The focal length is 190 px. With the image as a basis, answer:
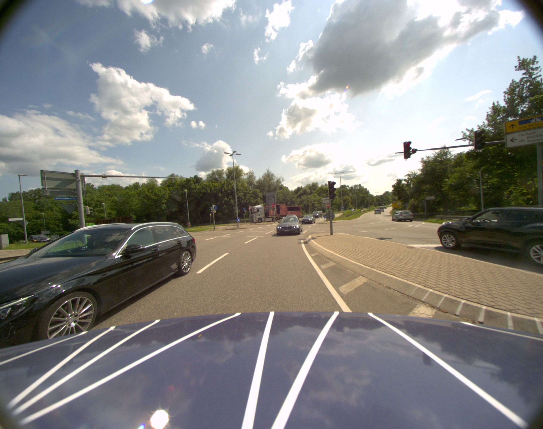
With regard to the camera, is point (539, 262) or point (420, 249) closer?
point (539, 262)

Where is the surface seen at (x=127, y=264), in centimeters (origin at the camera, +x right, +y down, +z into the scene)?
(-245, 80, 322)

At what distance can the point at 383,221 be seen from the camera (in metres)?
27.0

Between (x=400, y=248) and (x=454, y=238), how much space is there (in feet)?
5.67

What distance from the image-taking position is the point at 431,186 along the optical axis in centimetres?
3018

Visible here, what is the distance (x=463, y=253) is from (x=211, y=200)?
46.4 m

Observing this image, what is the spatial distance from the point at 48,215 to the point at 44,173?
98.1 metres

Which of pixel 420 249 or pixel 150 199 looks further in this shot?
pixel 150 199

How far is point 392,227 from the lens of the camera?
18.7 metres

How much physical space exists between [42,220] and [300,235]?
358ft

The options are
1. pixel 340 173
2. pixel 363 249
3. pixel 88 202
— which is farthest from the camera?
pixel 88 202

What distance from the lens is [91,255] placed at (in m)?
4.14

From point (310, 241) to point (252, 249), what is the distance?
3332 millimetres

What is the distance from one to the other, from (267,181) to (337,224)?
44.9 meters

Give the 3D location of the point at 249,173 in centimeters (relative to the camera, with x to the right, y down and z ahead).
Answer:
(-814, -1490, 6651)

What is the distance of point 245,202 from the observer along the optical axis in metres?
53.5

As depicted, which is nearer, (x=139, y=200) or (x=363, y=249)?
(x=363, y=249)

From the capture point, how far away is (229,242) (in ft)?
40.8

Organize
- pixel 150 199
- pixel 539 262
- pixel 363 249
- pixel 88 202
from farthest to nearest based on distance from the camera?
1. pixel 88 202
2. pixel 150 199
3. pixel 363 249
4. pixel 539 262

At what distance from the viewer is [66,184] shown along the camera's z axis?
44.8 feet

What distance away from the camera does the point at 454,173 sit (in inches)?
1091

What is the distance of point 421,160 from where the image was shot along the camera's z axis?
33.0 metres

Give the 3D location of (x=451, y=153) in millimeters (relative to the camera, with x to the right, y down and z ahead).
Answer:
(27404, -9601, 29132)
